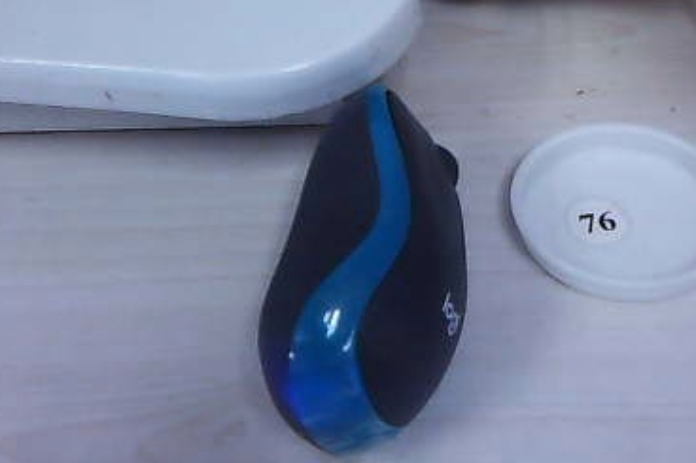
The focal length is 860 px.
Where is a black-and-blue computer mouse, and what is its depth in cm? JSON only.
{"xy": [362, 318], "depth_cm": 19.4}
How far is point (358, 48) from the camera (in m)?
0.248
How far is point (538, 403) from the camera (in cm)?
22.8
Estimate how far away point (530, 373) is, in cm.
23.4
